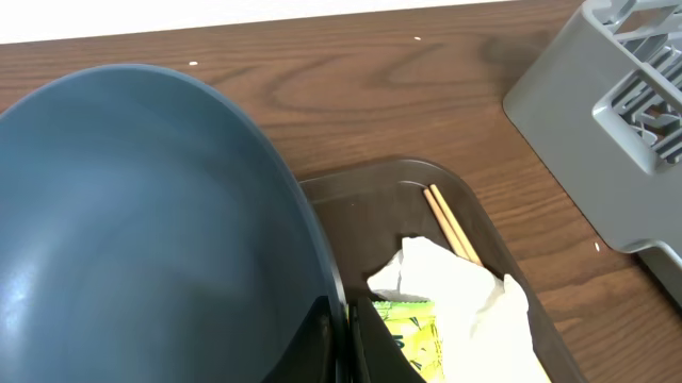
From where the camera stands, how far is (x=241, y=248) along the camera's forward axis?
0.395 ft

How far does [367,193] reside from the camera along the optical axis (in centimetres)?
26.0

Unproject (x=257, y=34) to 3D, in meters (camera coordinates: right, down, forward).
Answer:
(-0.085, -0.155, 0.339)

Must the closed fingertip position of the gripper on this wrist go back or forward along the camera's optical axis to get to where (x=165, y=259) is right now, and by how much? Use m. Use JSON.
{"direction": "forward", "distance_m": 0.035}

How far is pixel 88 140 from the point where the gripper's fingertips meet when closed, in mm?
110

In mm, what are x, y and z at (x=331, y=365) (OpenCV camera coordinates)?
(-2, 34, 68)

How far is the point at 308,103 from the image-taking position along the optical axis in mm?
301

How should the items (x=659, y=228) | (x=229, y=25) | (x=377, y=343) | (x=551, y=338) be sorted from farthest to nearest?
(x=229, y=25) → (x=659, y=228) → (x=551, y=338) → (x=377, y=343)

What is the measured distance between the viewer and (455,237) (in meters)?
0.244

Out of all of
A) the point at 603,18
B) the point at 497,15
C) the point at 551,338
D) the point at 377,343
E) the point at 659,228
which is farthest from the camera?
the point at 497,15

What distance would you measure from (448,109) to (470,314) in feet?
0.631

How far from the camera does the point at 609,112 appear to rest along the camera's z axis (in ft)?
0.819

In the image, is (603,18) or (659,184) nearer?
(659,184)

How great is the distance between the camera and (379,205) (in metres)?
0.255

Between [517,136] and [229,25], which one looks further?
[229,25]

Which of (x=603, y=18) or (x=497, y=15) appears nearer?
(x=603, y=18)

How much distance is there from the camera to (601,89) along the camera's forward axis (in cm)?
24.7

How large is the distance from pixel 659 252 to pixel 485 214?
121 millimetres

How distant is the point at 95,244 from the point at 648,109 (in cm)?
32.7

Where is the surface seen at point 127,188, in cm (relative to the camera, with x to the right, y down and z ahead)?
(-8.3, -0.1, 13.2)

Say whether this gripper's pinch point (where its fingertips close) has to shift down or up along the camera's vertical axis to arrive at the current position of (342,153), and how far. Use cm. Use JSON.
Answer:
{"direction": "up", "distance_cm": 6.5}

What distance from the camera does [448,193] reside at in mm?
267

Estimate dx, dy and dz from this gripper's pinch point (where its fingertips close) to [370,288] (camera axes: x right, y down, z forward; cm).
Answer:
(1.8, 2.8, 12.5)

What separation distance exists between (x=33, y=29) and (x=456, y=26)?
0.408m

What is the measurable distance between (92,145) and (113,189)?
1.8cm

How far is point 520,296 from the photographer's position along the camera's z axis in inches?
8.07

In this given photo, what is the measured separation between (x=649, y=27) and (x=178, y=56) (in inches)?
17.03
